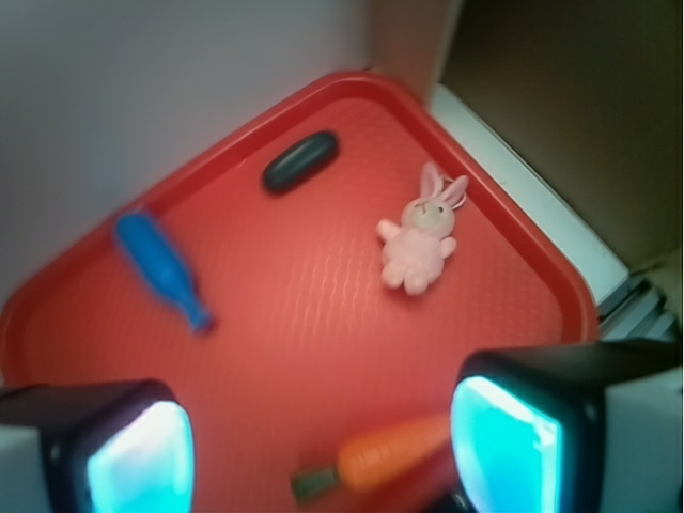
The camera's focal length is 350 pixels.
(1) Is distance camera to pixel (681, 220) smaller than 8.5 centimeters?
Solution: No
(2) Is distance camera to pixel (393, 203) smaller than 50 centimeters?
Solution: Yes
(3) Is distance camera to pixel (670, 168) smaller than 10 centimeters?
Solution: No
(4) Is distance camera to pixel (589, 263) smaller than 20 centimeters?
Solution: No
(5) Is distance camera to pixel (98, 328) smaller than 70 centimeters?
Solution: Yes
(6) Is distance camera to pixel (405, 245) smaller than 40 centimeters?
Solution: Yes
